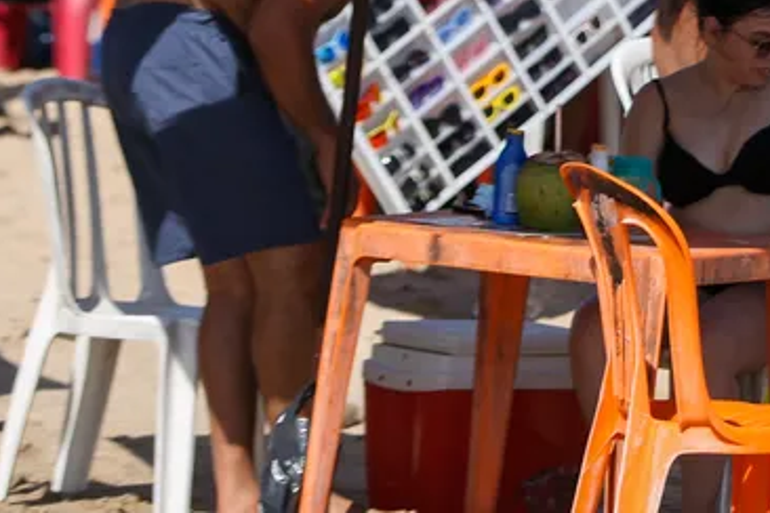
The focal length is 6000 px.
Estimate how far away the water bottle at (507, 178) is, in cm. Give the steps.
Opposite edges: (514, 130), (502, 227)
True size ~ 18.3 cm
Apparent size = sqrt((514 - 502)**2 + (227 - 130)**2) = 98 px
Distance from the camera = focal length * true size / apparent size = 6000 * 18.3 / 98 = 1120.4 cm
